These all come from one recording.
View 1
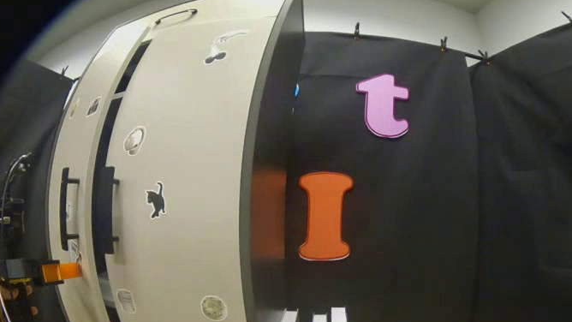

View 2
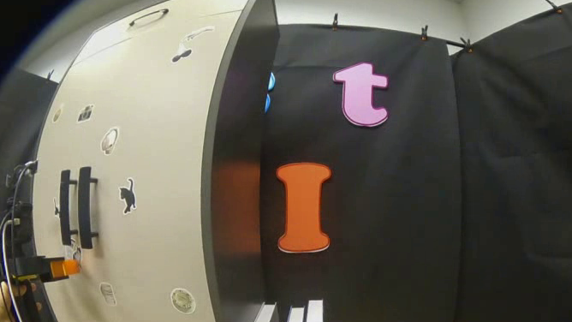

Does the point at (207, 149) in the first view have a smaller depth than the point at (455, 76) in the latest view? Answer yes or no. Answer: Yes.
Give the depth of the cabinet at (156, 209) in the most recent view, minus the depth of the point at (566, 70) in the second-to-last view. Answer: -4.4 inches.
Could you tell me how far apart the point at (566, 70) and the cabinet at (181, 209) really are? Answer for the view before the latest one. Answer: 46.2 inches.
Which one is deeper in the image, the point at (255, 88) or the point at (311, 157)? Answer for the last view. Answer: The point at (311, 157).
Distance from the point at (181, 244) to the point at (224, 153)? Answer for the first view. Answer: 6.8 inches.
